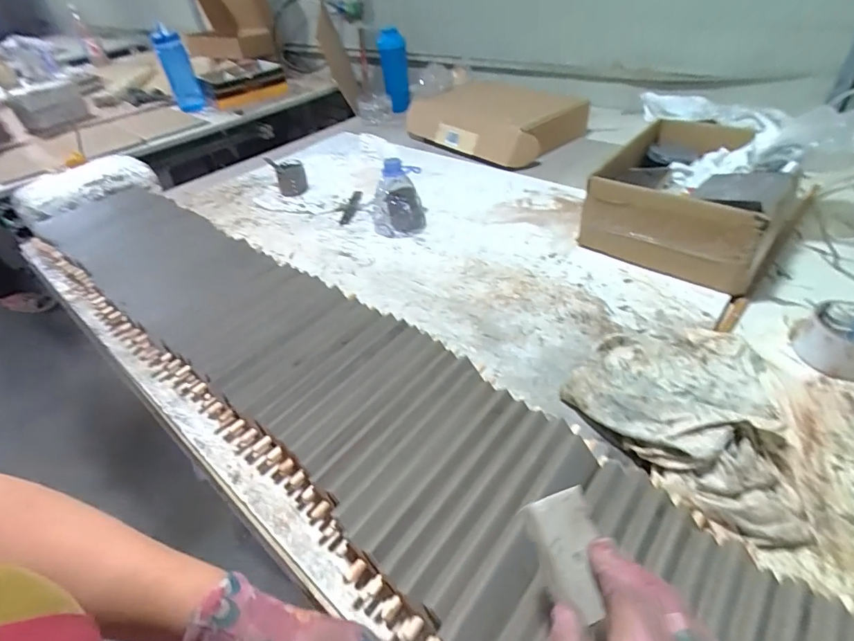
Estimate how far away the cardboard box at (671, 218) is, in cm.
69.0
